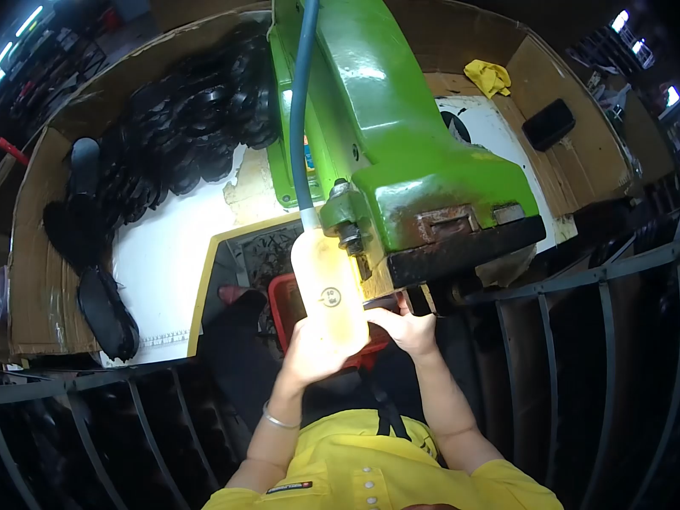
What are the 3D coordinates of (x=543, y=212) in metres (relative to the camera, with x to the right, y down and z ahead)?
(0.498, -0.106, 0.489)

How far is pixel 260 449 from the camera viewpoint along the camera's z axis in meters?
0.313

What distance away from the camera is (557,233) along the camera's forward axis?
1.574ft

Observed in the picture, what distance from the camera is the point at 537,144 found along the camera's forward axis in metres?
0.537

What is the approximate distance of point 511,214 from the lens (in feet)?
0.258

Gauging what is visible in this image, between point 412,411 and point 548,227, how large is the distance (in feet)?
1.718

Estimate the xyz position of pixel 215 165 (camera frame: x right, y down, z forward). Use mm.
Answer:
(-241, -177, 447)

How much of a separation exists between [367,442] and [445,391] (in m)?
0.141

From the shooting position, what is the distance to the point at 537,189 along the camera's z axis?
0.502m

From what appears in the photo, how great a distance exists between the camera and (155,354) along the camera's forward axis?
38.2cm

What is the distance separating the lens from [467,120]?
1.773 feet

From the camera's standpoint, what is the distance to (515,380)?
75.8 cm

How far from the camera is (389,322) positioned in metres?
0.288

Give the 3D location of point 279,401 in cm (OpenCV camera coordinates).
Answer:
(-8.0, 19.8, 30.6)
